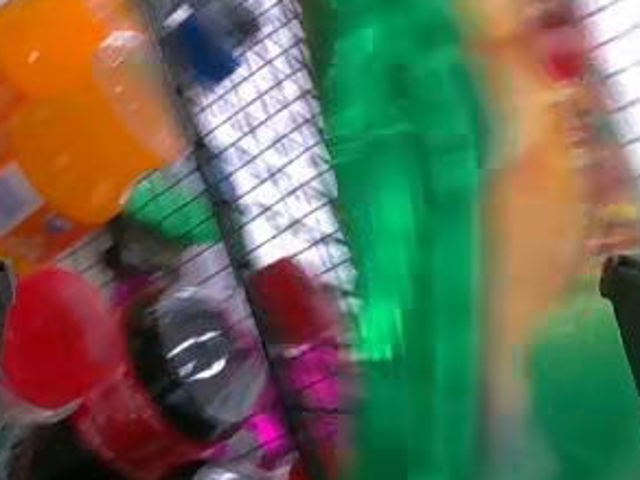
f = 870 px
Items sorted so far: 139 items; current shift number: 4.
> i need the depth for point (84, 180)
About 35.7 cm from the camera.
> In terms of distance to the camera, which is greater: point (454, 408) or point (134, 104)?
That would be point (134, 104).
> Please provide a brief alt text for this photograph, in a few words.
Blurry close-up of colourful items and dark mesh
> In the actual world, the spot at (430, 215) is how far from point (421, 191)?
Straight line: 0.3 cm.
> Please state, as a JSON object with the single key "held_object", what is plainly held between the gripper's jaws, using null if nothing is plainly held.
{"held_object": null}
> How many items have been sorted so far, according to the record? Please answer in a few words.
139 items
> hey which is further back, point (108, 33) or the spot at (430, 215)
Point (108, 33).
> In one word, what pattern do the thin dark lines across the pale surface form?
Grid
